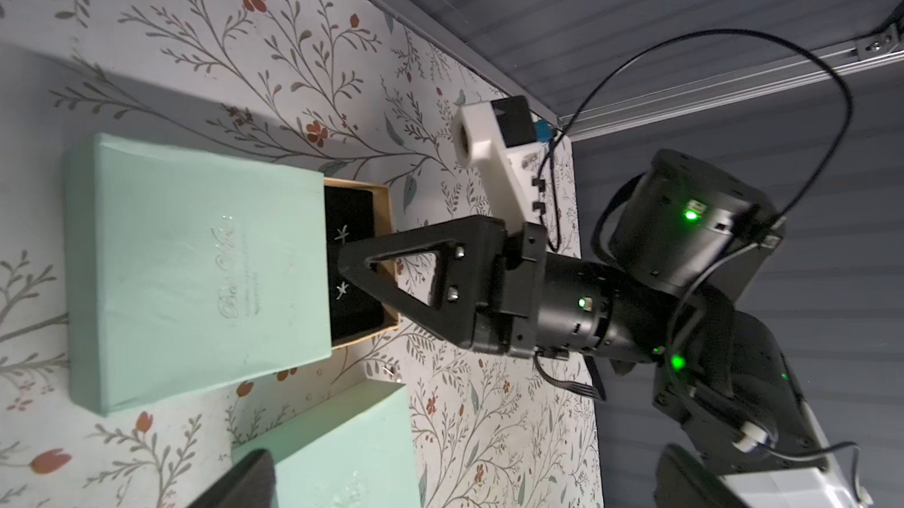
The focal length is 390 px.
Moving straight along its axis, the tool tip reaches the level of the mint-green box lid @ column 196, row 278 after 6.8 cm.
You point straight at the mint-green box lid @ column 196, row 278 after moving 10.4 cm left and 0.9 cm up.
